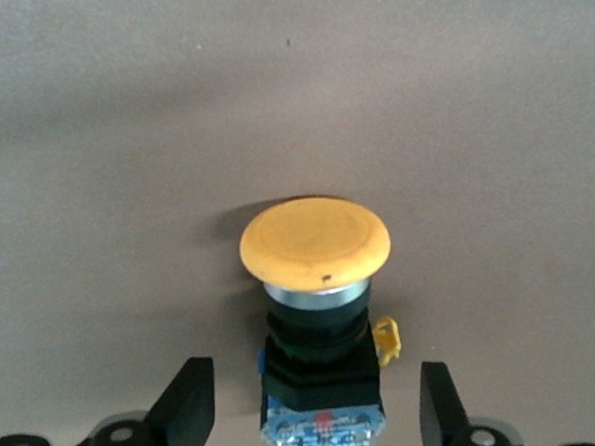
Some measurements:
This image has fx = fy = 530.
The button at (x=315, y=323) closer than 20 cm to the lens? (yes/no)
Yes
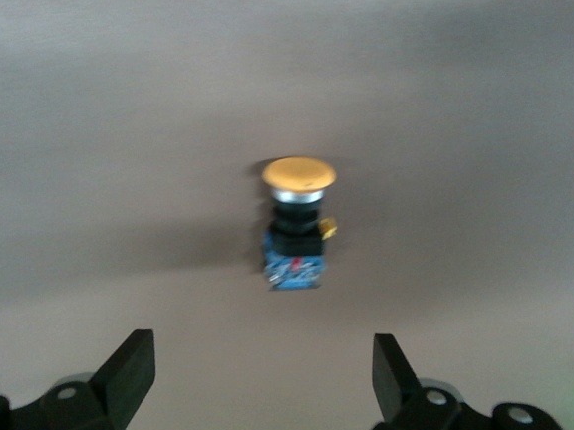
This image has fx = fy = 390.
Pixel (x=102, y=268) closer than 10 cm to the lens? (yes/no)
No
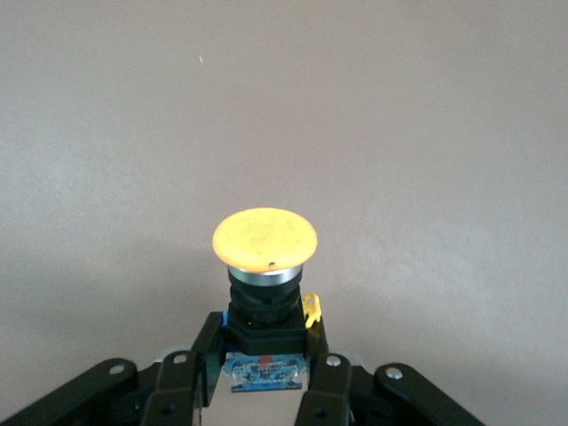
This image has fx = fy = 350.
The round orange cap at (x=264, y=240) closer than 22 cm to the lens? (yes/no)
Yes
